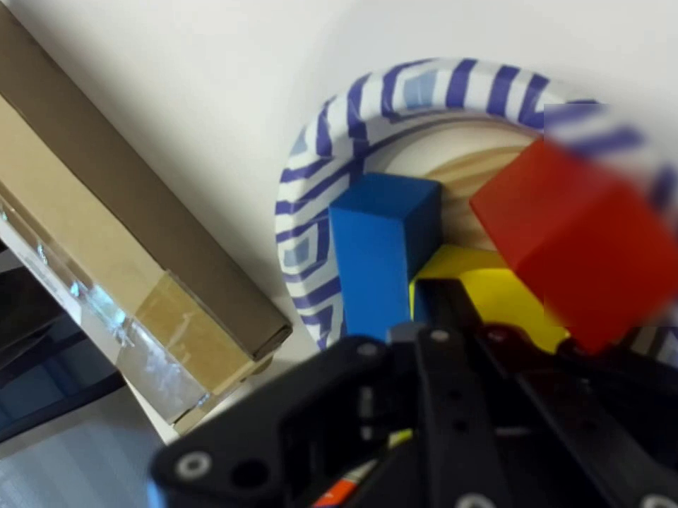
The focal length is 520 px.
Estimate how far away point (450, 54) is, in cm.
16.9
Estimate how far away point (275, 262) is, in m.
0.271
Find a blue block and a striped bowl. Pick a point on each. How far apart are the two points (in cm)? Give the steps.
Blue block: pixel (375, 264), depth ~ 17.9 cm
Striped bowl: pixel (303, 212), depth ~ 18.7 cm
Gap across the image ~ 3.2 cm
Depth gap = 18.7 - 17.9 = 0.8 cm
Total distance = sqrt(gap across the image**2 + depth gap**2) = sqrt(3.2**2 + 0.8**2) = 3.3 cm
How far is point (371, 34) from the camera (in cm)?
18.1
